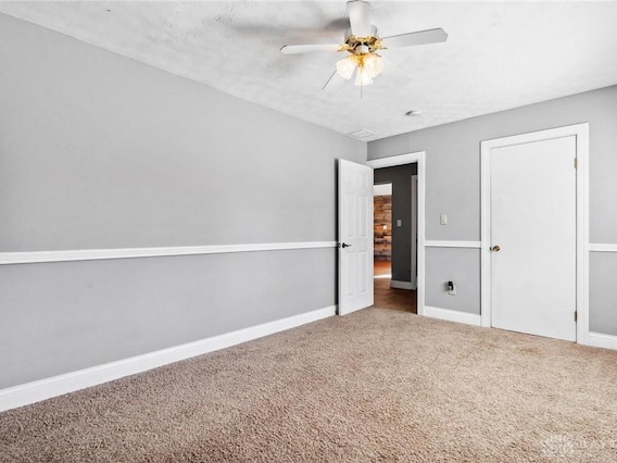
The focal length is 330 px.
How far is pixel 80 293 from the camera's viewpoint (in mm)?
2302

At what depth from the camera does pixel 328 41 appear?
231 cm

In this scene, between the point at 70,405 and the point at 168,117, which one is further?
the point at 168,117

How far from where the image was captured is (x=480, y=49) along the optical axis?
7.68 feet

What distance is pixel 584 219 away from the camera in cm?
304

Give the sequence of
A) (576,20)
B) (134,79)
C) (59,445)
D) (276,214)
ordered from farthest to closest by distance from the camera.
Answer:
(276,214) → (134,79) → (576,20) → (59,445)

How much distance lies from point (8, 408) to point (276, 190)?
261cm

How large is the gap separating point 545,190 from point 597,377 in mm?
1755

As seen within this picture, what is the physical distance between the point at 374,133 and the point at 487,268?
7.12 feet

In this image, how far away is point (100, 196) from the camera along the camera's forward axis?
7.82ft

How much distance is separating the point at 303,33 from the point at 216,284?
2.15 m

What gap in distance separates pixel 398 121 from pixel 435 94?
78cm

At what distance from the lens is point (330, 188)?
4.24 metres

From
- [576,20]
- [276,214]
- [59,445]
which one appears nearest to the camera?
[59,445]

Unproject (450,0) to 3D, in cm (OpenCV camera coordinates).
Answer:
(80, -131, 185)

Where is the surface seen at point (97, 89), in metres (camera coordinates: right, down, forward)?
(-1.50, -1.01, 2.38)

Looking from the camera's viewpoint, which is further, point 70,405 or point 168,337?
point 168,337

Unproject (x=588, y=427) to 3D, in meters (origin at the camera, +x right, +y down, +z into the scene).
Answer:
(1.53, 1.07, 1.77)

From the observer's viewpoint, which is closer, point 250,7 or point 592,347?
point 250,7

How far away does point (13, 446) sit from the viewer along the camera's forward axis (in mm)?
1693

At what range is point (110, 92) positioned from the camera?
2443 millimetres

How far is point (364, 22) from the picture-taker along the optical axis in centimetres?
185

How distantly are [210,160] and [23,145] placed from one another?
4.19ft
